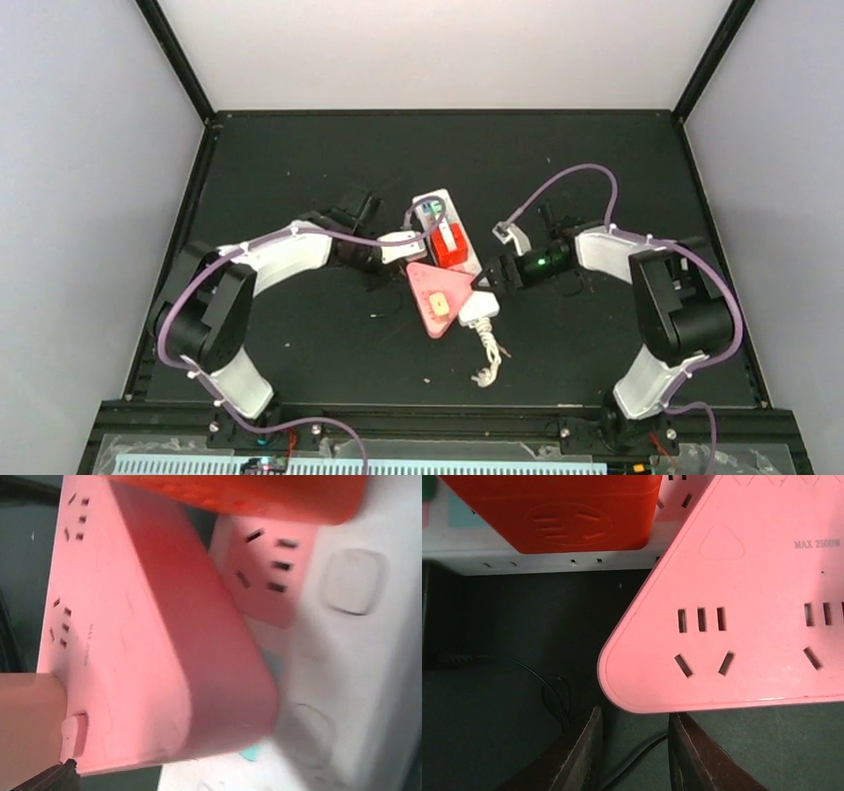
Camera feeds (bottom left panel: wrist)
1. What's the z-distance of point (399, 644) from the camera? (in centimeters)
Point (399, 644) sits about 8.5 cm away.
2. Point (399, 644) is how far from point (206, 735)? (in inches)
About 2.0 in, straight-line.
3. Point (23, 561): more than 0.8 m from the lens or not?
no
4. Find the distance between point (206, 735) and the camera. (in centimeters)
The depth is 9.6 cm.
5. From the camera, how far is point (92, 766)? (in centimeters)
The camera is 13.5 cm from point (92, 766).
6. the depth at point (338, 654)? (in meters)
Estimated at 0.096 m.
